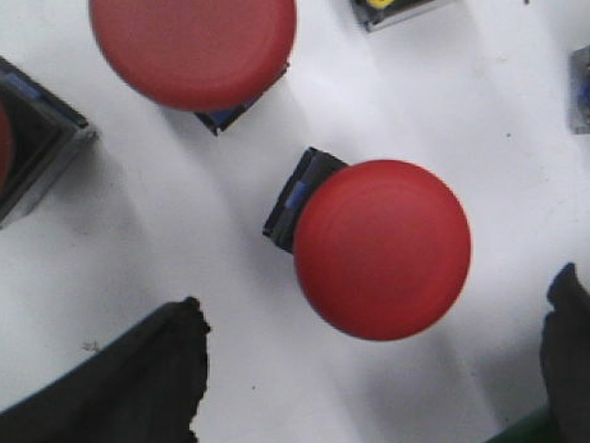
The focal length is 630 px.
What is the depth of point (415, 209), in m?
0.131
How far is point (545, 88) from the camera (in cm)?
21.9
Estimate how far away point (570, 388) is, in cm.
11.2
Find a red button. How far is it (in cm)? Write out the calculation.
Position in the image: (383, 233)
Opposite edges: (319, 313), (446, 186)
Span in the image = √((446 − 319)² + (313 − 186)²) = 180 px
Real span ≈ 3.8 cm
Distance = focal length × real span / span in the image = 630 × 3.8 / 180 = 13.3 cm
